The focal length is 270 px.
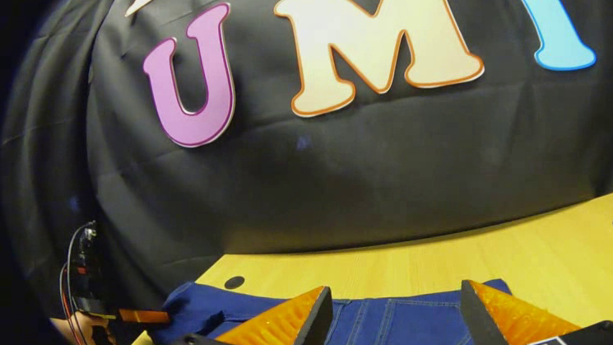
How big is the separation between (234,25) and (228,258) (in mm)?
635

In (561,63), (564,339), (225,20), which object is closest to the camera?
(564,339)

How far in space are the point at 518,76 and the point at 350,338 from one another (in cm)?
56.6

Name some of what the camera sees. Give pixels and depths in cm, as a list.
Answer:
- waist [401,341]: 24.2 cm

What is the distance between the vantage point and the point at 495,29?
1.084 feet

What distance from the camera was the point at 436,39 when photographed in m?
0.373

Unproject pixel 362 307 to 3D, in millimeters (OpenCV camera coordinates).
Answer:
(66, 224, 332)

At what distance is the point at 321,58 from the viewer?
437 mm

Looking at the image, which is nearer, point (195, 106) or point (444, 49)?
point (444, 49)

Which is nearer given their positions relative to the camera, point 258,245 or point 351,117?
point 351,117

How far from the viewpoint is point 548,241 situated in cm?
30.8

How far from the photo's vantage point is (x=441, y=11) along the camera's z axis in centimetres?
35.9

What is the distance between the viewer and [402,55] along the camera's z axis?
0.397 m

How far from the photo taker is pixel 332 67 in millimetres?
435

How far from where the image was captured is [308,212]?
1.763ft

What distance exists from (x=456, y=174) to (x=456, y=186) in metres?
0.028

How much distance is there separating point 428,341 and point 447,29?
562 mm

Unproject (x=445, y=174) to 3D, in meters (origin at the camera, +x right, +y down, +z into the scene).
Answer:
(0.250, 0.003, 0.428)
